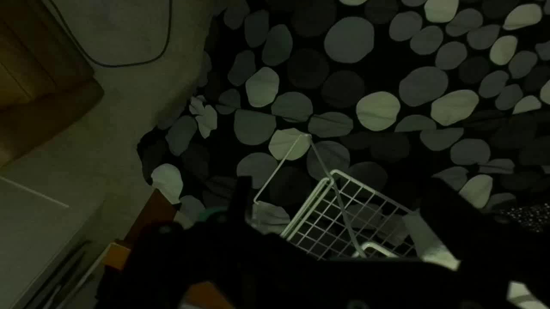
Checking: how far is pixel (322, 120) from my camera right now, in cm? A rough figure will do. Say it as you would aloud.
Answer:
sixty-one centimetres
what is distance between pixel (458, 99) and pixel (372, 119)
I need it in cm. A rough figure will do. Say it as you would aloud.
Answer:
sixteen centimetres
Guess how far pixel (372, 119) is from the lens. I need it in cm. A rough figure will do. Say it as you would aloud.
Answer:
sixty-one centimetres
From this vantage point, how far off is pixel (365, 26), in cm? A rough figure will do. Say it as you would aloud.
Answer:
fifty-four centimetres
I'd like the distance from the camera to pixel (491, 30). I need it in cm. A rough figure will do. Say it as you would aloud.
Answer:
fifty-four centimetres
